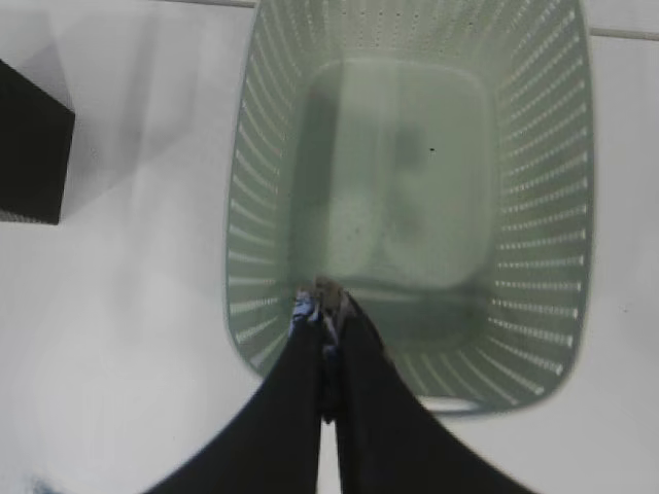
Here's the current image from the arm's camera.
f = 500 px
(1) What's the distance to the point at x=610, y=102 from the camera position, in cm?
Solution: I'd estimate 31.3 centimetres.
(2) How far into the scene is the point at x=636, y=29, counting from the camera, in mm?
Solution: Close to 319 millimetres.
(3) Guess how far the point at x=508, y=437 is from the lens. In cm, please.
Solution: The depth is 28.4 centimetres.
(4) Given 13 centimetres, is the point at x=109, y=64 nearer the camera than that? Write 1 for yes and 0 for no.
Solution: 0
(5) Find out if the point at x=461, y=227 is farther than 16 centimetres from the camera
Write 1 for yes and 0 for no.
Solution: 1
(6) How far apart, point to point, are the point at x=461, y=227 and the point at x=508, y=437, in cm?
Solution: It's about 12.0 centimetres.
